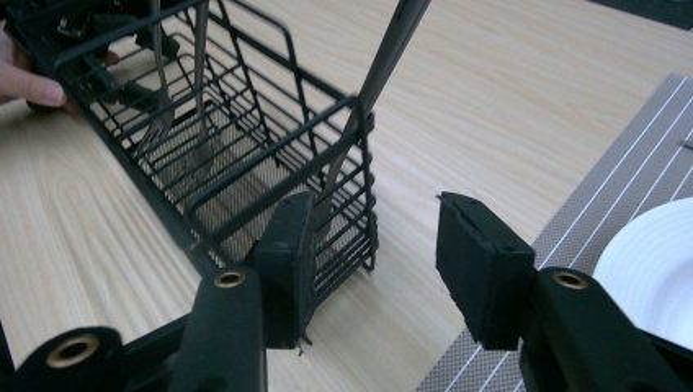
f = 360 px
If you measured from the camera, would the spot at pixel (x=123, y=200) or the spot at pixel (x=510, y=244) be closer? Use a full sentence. From the camera's viewpoint, the closer of the spot at pixel (x=123, y=200) and the spot at pixel (x=510, y=244) is the spot at pixel (x=510, y=244).
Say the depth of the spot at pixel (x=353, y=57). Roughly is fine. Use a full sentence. From the lens, the spot at pixel (x=353, y=57) is about 37 cm away.
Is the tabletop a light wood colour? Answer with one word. Yes
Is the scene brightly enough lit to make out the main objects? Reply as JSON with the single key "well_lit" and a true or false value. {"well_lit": true}
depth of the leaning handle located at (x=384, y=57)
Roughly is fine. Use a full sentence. The leaning handle located at (x=384, y=57) is at a depth of 11 cm.
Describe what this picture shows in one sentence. A black gripper is open above a light wooden table, near a black wire basket holding metal utensils, with a white plate on a striped grey placemat to the right and a hand at the left edge.
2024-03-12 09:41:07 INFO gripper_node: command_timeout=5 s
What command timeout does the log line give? The command timeout is 5 s.
